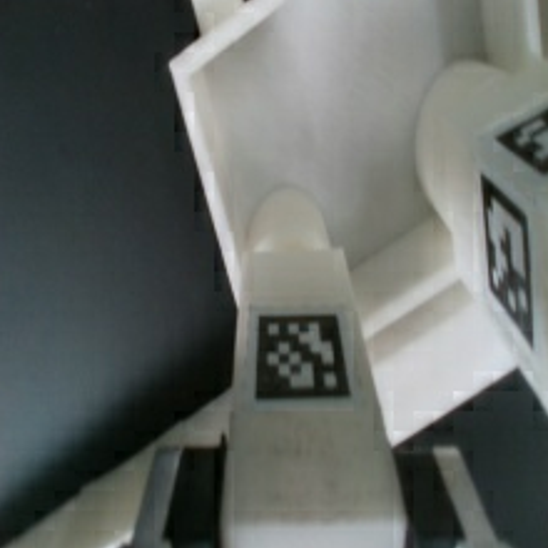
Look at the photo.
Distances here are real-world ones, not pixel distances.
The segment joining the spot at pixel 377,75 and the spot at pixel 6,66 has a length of 5.2 inches.
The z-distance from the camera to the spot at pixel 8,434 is 6.7 inches.
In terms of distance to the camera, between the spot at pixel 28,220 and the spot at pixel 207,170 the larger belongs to the spot at pixel 28,220.
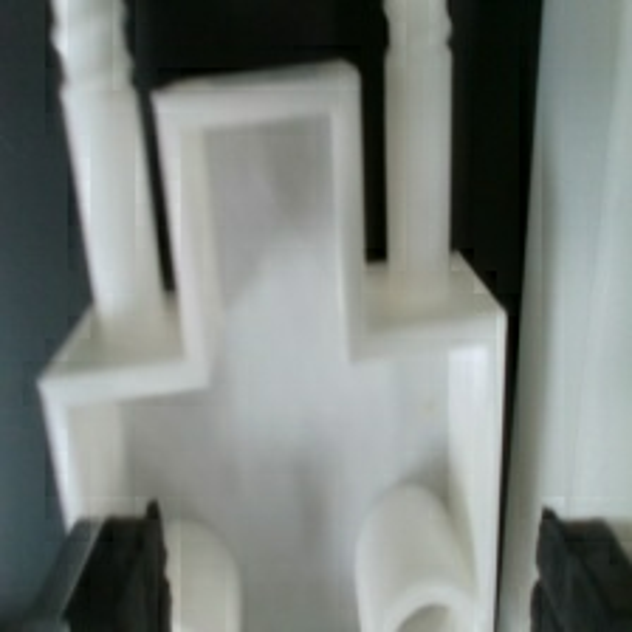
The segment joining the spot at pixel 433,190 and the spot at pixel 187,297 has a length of 2.2 inches.
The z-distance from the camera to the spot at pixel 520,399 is 4.9 inches.
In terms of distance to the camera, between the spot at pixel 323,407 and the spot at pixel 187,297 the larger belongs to the spot at pixel 323,407.
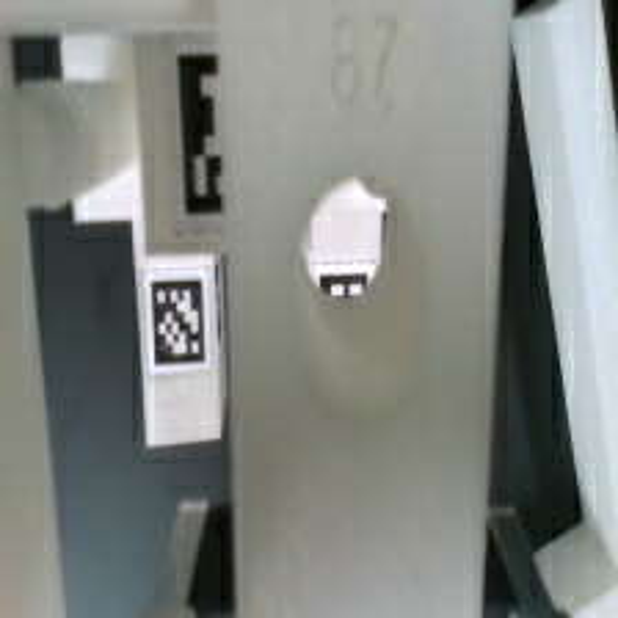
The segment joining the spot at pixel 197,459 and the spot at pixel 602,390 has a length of 7.6 inches.
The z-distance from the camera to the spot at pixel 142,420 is 8.5 inches.
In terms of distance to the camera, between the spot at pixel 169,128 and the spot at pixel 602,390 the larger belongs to the spot at pixel 602,390.
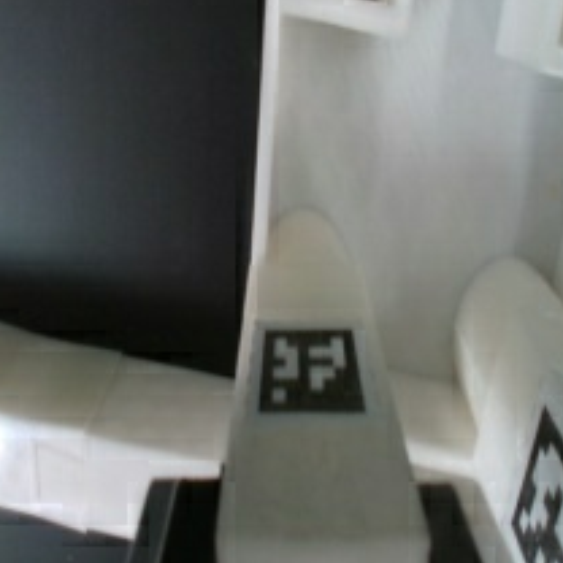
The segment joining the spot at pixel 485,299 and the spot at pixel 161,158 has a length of 4.3 inches.
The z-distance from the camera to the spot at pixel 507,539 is 4.3 inches.
